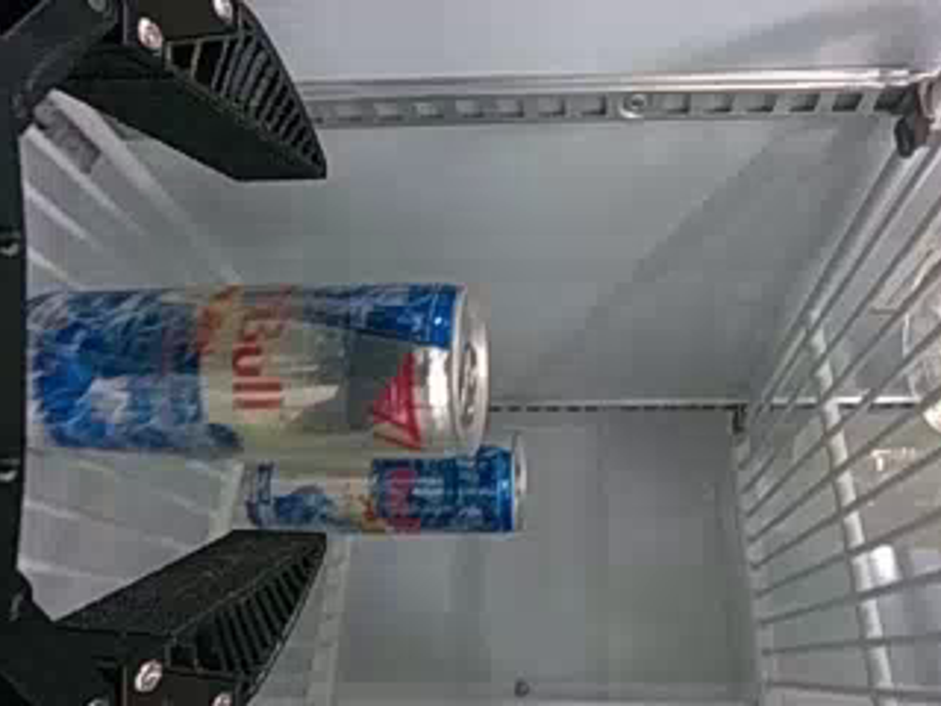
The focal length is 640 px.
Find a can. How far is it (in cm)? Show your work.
Location: (272, 375)
Edges: (257, 286), (257, 457)
Size in the image = 457 - 286 = 171 px
Actual size ~ 4.8 cm
Distance from the camera = focal length * actual size / size in the image = 640 * 4.8 / 171 = 18.0 cm
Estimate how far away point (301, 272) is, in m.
0.310
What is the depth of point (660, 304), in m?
0.337
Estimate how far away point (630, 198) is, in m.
0.261
